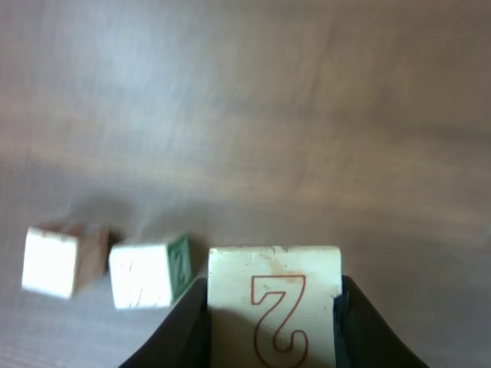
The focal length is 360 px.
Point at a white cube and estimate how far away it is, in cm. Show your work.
Position in the image: (150, 265)
Edge pixels: (112, 278), (190, 268)
Size in pixels = √((190 − 112)² + (278 − 268)²) = 79 px
True size ≈ 3.9 cm
Distance = focal length × true size / size in pixels = 360 × 3.9 / 79 = 17.8 cm
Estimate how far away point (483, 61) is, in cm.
17.7
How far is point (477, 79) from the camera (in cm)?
17.8
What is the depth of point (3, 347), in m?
0.223
